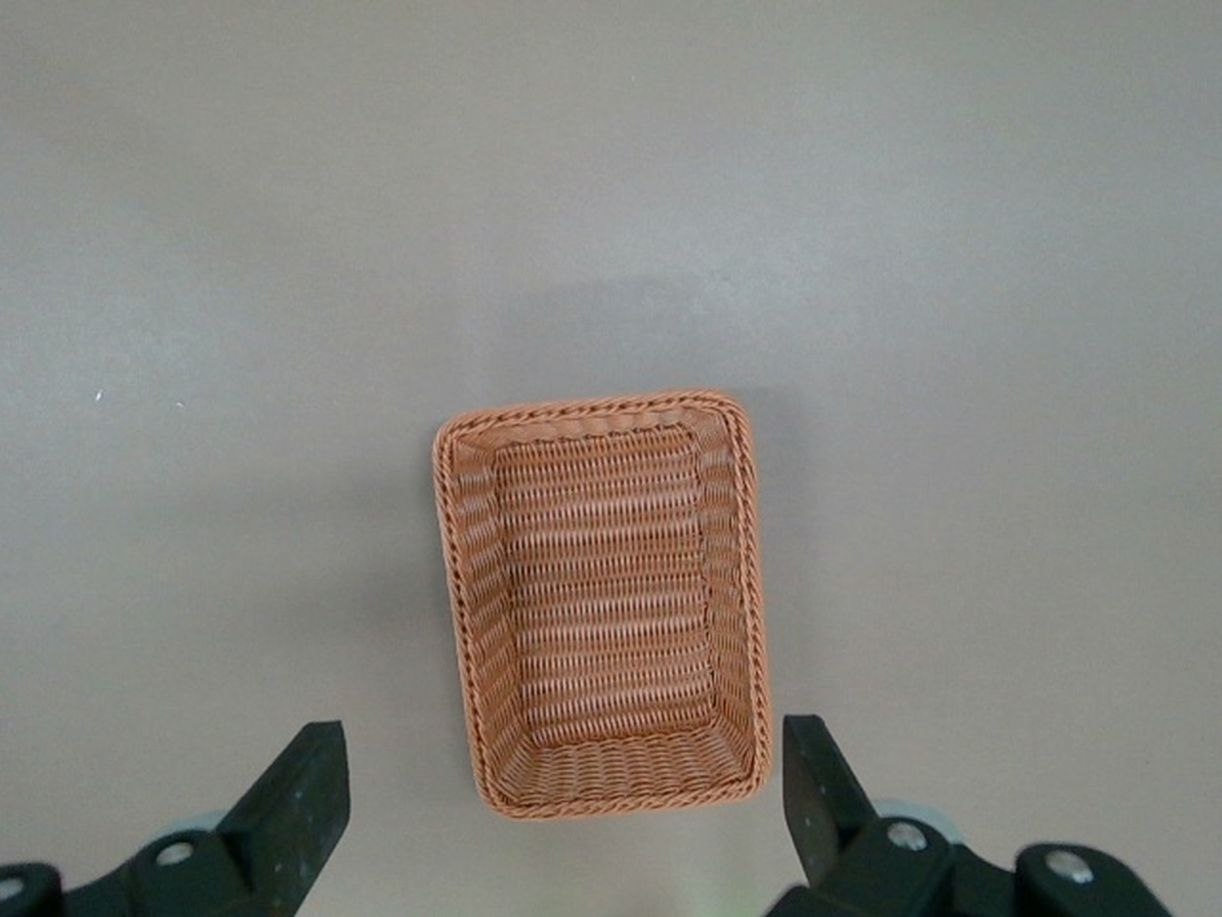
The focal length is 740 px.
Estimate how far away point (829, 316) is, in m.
0.604
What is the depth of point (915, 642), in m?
0.643
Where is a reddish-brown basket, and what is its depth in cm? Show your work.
Position in the image: (600, 535)
Endpoints: (588, 401), (625, 810)
Apparent size = √((625 - 588)² + (810 - 401)²) = 411 px
True size ≈ 33.1 cm
Depth = focal length · true size / apparent size = 740 · 33.1 / 411 = 59.6 cm
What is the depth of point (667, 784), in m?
0.608
